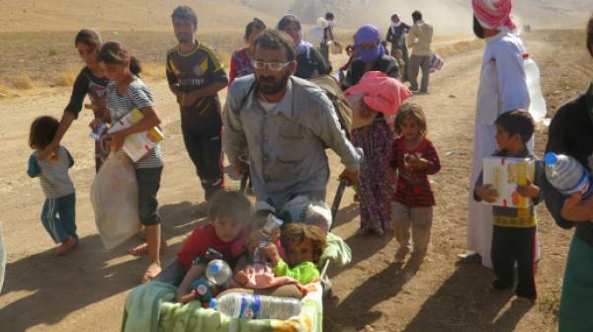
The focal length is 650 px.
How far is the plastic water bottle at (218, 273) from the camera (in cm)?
344.4
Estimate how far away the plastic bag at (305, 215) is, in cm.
413.7
